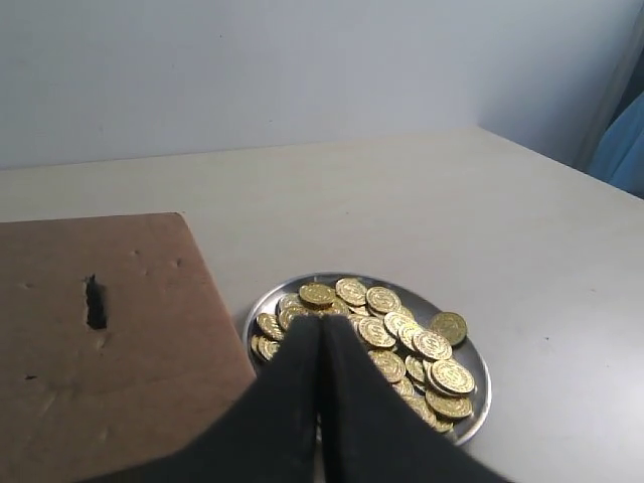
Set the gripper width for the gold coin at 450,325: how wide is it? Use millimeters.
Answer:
About 34 mm.
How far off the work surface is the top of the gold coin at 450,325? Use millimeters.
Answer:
About 19 mm.
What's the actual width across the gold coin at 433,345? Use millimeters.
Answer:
About 34 mm.
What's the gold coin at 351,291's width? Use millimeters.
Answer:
About 31 mm.
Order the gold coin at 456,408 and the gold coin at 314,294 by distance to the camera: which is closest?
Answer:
The gold coin at 456,408.
